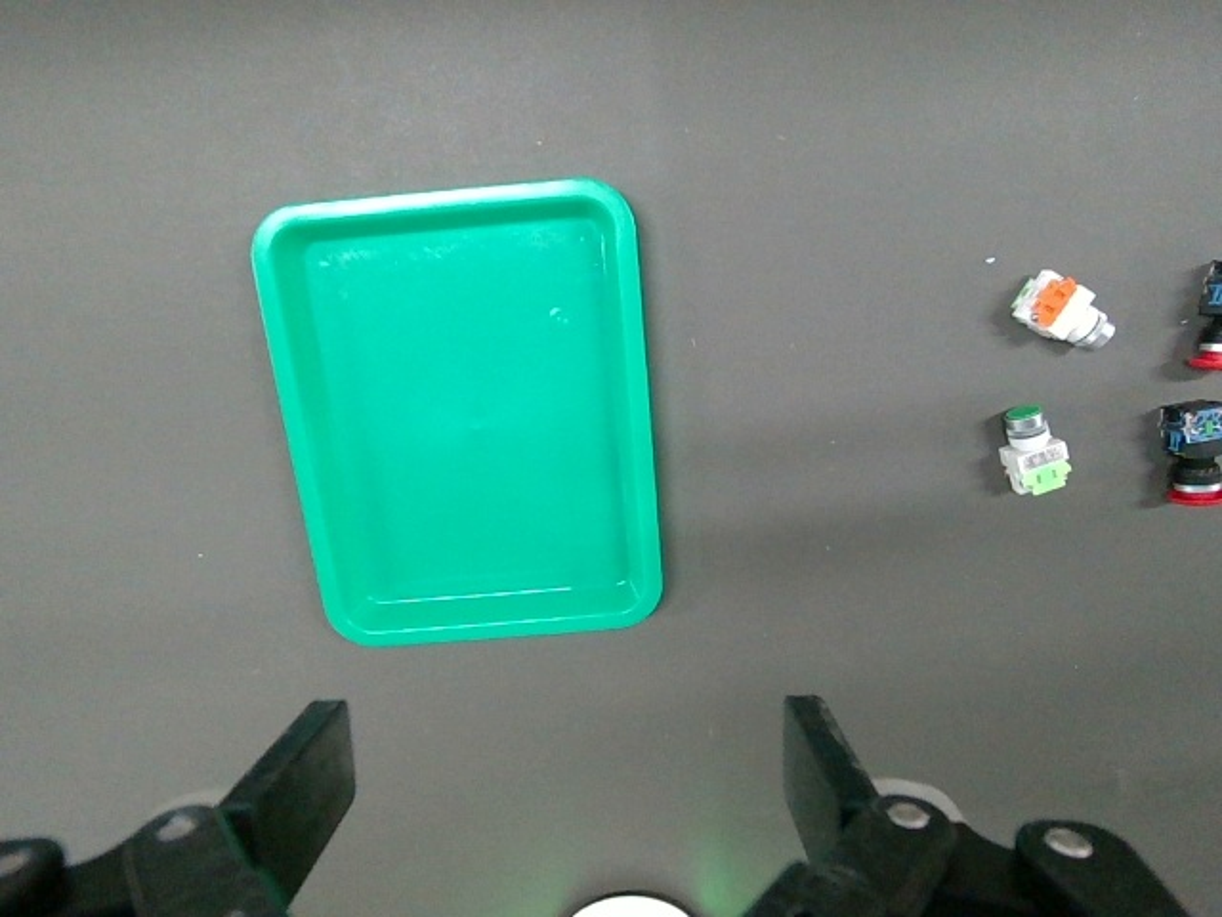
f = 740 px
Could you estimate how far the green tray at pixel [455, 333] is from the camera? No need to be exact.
54 cm.

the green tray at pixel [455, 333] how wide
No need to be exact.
26 cm.

